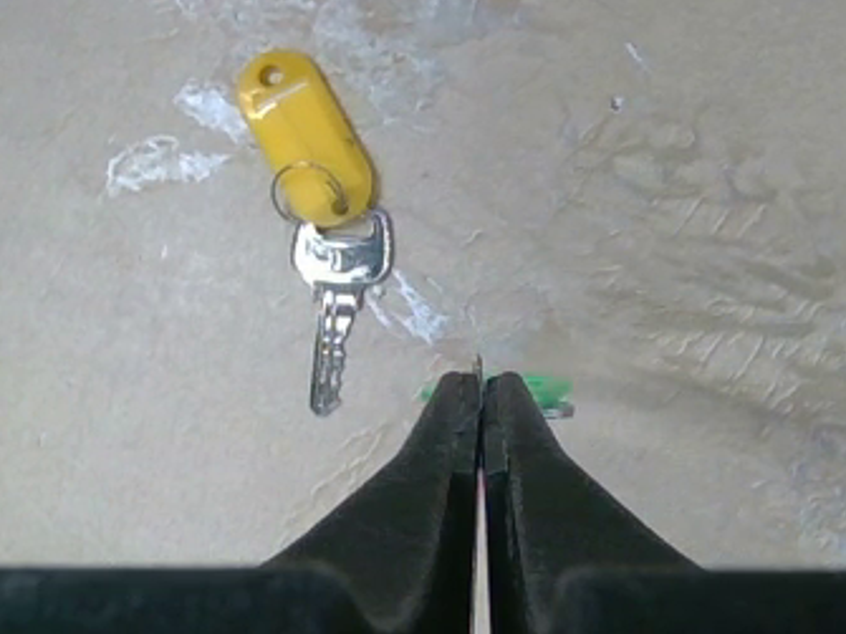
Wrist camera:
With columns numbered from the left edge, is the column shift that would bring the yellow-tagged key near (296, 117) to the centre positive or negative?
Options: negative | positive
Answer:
positive
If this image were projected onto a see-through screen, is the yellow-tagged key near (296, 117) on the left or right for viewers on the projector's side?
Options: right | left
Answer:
left
